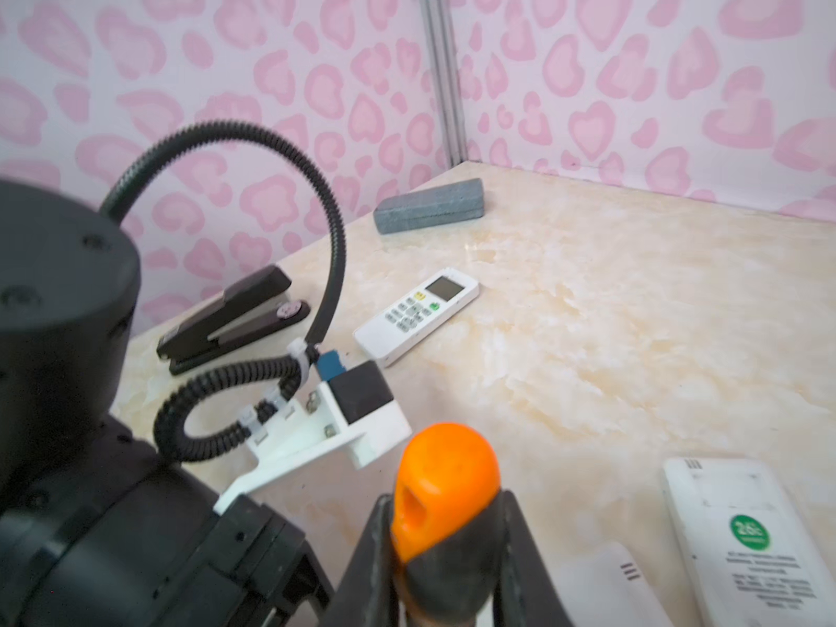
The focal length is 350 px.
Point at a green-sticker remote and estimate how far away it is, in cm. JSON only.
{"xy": [745, 542], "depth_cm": 16.6}
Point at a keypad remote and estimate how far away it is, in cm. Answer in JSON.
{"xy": [416, 314], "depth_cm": 34.3}
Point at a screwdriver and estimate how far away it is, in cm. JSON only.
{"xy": [447, 466], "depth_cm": 7.1}
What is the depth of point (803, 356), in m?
0.248
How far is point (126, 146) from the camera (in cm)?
44.3
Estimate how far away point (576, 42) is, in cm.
47.9
